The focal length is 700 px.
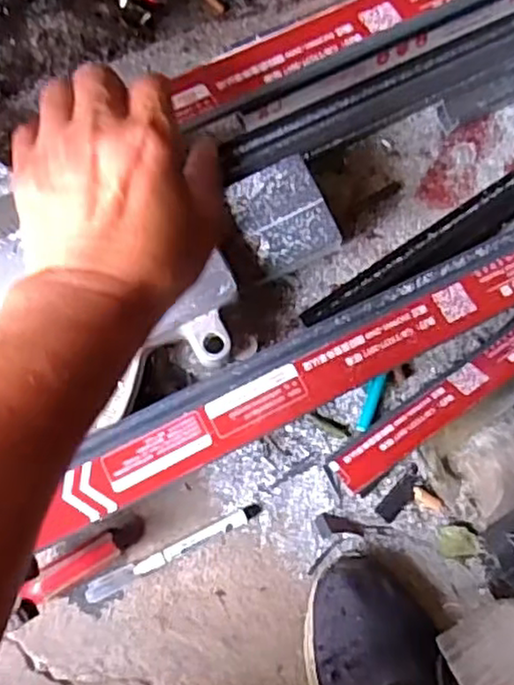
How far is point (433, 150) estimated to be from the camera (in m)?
0.612

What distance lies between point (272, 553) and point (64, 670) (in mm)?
185

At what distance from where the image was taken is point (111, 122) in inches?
13.46

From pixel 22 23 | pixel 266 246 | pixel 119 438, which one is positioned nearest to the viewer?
pixel 119 438

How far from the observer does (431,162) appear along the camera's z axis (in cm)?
61.2

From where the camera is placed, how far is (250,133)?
0.588 m

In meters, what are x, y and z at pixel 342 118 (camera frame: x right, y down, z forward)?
(0.075, -0.196, 0.600)

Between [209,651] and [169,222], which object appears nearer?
[169,222]

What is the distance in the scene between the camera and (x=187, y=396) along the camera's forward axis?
0.506 meters

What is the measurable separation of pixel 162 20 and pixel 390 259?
305 millimetres

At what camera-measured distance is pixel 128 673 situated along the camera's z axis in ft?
1.869

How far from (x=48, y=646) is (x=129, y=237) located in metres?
0.390

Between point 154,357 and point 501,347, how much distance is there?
0.293m

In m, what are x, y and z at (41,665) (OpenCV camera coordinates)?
(-0.169, 0.254, 0.564)

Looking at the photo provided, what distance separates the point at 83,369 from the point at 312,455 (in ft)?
1.135

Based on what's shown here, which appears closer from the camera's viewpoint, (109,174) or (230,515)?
(109,174)

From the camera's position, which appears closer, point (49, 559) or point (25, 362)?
point (25, 362)

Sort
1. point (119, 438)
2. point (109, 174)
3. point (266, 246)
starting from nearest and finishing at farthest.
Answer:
point (109, 174) < point (119, 438) < point (266, 246)

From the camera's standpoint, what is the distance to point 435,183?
0.611 meters

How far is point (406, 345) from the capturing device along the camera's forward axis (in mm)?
509

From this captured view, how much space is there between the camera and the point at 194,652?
578 millimetres

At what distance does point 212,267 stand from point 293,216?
0.272ft

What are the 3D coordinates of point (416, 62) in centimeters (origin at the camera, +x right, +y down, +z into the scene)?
(14.3, -25.2, 61.1)
